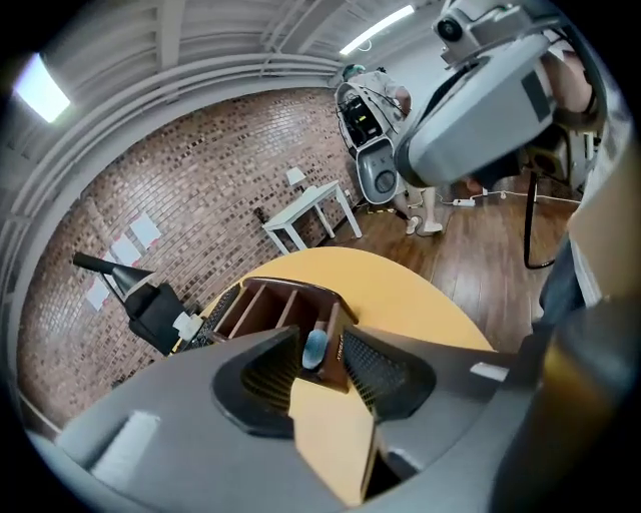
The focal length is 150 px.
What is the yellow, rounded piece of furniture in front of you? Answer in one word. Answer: Table
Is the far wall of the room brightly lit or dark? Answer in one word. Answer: Bright
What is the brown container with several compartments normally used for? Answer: Storing and sorting small items
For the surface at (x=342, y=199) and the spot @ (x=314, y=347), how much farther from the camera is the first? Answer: Approximately 1.54 m
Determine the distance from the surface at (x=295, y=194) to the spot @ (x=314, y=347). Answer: Approximately 2.02 m
